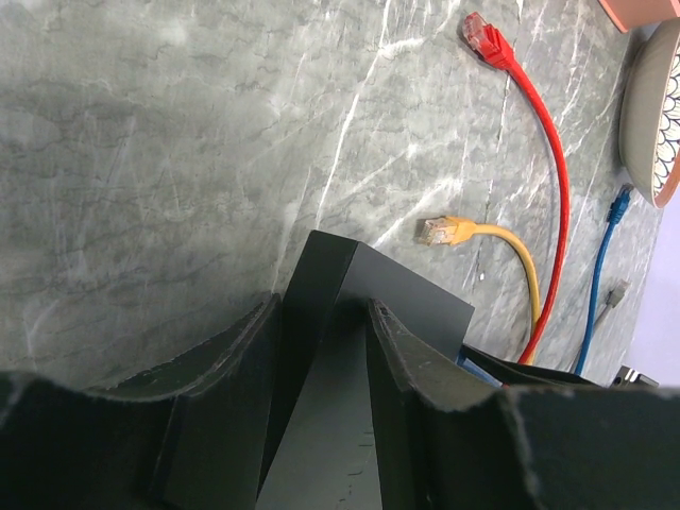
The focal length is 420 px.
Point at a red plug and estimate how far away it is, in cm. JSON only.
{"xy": [487, 41], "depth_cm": 20.2}
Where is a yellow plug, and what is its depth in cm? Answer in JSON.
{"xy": [447, 228], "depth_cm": 21.2}
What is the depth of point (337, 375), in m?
0.14
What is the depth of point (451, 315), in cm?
19.2
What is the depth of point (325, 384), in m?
0.14
